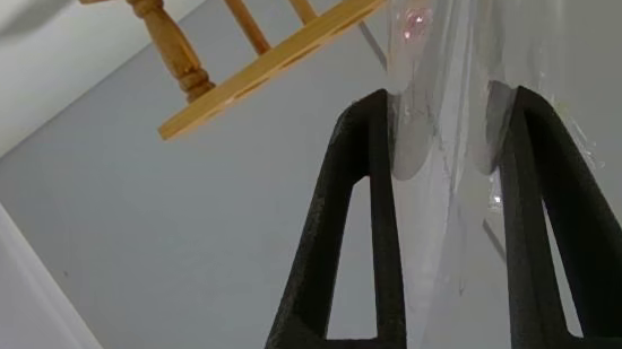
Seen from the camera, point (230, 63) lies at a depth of 57 cm.
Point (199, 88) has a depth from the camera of 35 cm.
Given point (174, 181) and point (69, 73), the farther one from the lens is point (174, 181).
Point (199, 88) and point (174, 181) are 30 cm apart.
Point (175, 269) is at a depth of 67 cm.
